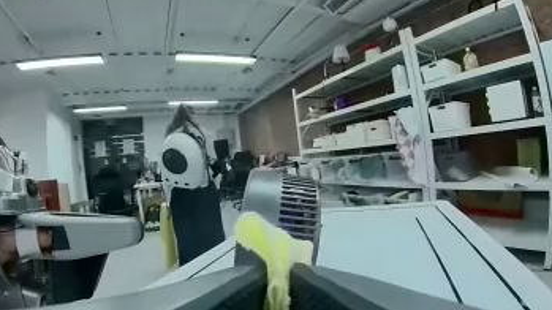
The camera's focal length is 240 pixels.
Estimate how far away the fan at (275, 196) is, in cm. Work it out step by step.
True size ≈ 8.8 cm
Endpoints: (248, 179), (320, 223)
Size in the image = √((320 − 248)² + (223 − 179)²) = 84 px
Distance from the camera = focal length × true size / size in the image = 240 × 8.8 / 84 = 25.1 cm
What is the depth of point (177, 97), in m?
5.303
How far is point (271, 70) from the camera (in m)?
5.003
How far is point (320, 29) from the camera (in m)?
3.492
